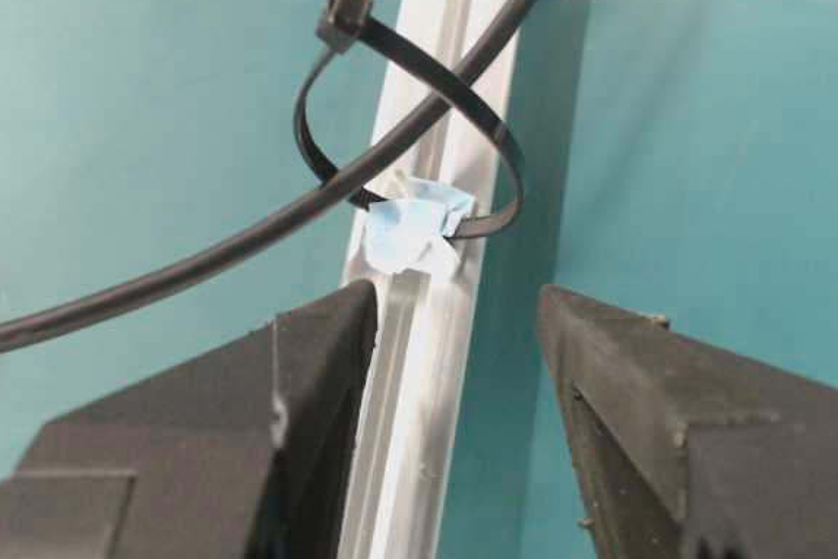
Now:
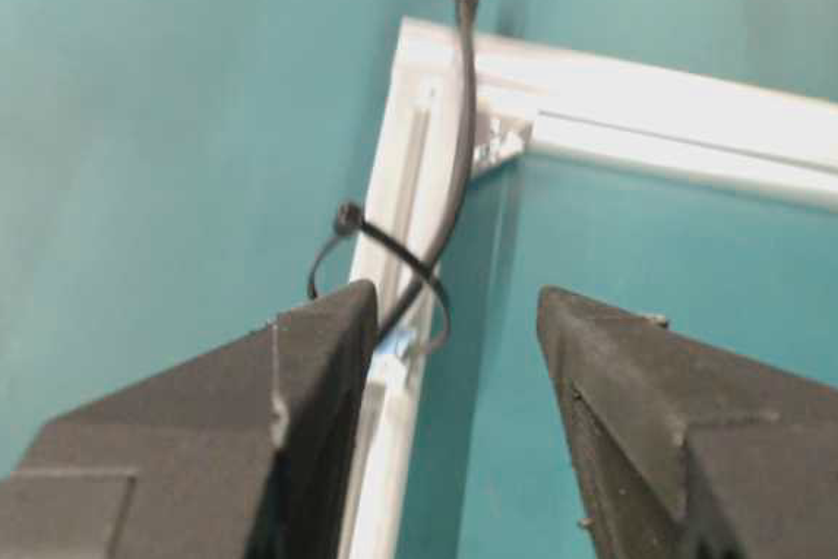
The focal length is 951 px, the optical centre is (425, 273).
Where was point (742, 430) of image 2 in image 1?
on the gripper
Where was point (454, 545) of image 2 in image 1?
[520, 491]
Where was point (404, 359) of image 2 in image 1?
[455, 239]
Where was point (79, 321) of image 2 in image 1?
[3, 170]
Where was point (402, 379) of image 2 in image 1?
[453, 267]
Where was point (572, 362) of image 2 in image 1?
on the gripper
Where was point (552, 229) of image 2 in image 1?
[660, 42]
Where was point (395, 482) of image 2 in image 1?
[442, 416]
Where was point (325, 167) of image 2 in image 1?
out of view
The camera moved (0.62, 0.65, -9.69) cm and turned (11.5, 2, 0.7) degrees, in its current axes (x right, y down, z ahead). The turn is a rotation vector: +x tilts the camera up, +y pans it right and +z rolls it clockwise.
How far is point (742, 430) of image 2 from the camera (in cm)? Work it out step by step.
In image 1: it moves with the camera, so can't triangulate
Depth by eye ≈ 8.1 cm
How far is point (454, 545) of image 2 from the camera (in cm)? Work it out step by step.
In image 1: (520, 491)
Lens distortion: small
Corrected for the turn = (520, 491) rotated by (-11.5, -2, -0.7) degrees = (496, 702)
Shift in y = 702 − 545 = 157 px
Pixels from centre = 702 − 273 = 429 px
Depth = (focal length × move down − pixels from centre × move ahead) / shift = (951 × 0.65 − 429 × (-9.69)) / 157 = (618.15 − (-4157.01)) / 157 = 4775.16 / 157 = 30.4 cm
